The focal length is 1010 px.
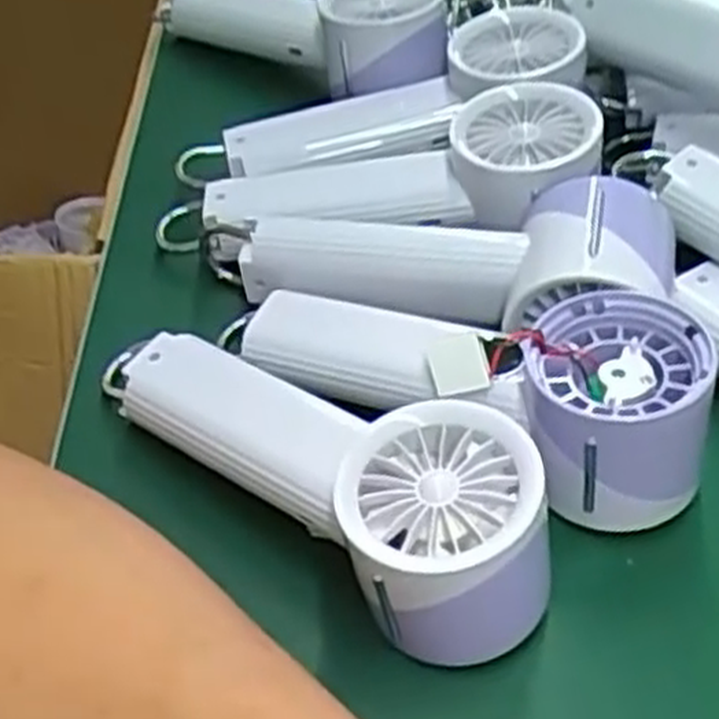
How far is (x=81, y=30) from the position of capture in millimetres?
693

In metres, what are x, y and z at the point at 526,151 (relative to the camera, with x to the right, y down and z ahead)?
(0.069, -0.085, 0.419)

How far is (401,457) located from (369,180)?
164 mm

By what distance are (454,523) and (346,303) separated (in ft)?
0.426

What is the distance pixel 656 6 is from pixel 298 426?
0.273m

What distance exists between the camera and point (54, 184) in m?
1.007

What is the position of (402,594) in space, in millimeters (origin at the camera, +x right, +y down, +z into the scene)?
(12, 68, 291)

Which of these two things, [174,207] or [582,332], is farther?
[174,207]

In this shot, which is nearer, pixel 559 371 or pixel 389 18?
pixel 559 371

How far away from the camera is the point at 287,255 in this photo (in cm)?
41.6

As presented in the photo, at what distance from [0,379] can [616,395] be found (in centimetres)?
30.2

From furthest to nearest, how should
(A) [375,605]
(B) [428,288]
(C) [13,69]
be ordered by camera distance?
1. (C) [13,69]
2. (B) [428,288]
3. (A) [375,605]

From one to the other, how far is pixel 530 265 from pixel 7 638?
22.1cm

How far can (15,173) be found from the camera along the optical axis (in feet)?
3.371

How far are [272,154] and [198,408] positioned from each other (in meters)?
0.162

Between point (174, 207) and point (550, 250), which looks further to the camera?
point (174, 207)

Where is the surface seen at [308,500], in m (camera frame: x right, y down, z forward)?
(-0.017, 0.046, 0.330)

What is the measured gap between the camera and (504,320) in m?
0.382

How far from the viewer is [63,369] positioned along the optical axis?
1.601ft

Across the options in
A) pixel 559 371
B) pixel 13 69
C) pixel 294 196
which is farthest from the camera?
pixel 13 69

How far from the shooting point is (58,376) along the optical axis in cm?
48.7

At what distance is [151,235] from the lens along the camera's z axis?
0.468 m

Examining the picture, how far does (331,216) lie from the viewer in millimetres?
429
